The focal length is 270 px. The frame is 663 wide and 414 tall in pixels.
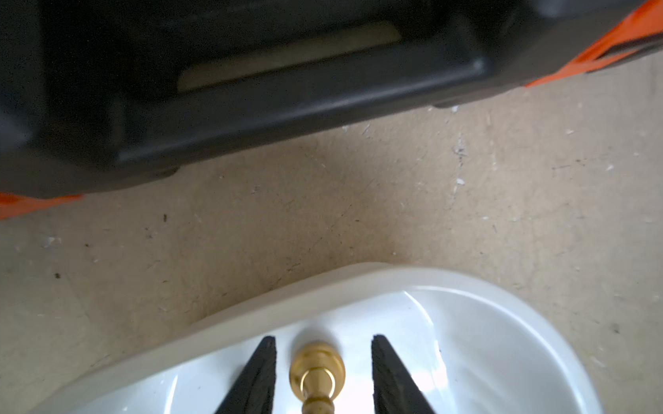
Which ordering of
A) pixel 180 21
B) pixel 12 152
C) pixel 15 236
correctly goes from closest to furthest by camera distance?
pixel 12 152 → pixel 180 21 → pixel 15 236

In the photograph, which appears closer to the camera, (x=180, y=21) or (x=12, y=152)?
(x=12, y=152)

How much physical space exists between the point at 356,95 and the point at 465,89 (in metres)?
0.039

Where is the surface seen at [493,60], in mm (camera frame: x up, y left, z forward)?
(41, -49, 80)

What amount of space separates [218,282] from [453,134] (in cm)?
13.4

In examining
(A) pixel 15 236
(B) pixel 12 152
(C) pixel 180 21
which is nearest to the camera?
(B) pixel 12 152

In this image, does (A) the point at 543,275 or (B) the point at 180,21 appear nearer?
(B) the point at 180,21

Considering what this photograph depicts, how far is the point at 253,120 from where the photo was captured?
0.081m

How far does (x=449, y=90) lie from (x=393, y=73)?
20mm

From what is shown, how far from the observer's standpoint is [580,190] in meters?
0.136

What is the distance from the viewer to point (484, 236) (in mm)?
134

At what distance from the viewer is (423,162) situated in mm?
132

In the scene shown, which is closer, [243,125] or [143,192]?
[243,125]

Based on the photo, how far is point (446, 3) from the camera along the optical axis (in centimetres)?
8.4

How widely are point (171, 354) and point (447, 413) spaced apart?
5.15 inches

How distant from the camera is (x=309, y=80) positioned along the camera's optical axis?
82 millimetres

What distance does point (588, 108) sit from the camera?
0.136m

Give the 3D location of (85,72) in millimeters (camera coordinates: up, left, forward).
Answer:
(33, 65, 68)

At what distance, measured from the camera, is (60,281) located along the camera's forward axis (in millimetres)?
125

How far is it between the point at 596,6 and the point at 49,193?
16.4 cm

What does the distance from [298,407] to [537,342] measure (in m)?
0.104

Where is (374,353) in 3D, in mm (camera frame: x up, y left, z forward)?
(-47, -15, 93)

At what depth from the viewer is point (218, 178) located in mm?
128
